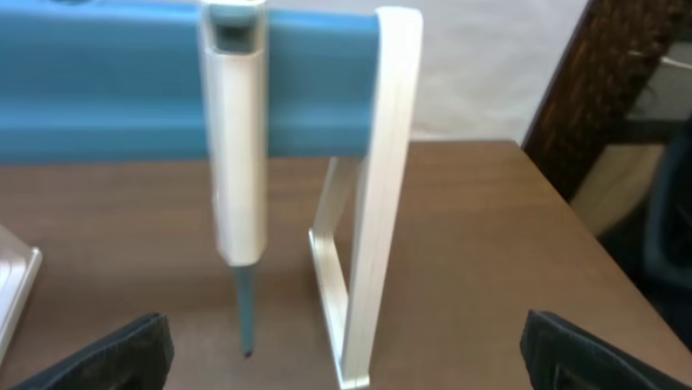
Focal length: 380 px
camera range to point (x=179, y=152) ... 19 cm.
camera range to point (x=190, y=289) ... 38 cm.
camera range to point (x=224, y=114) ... 17 cm.
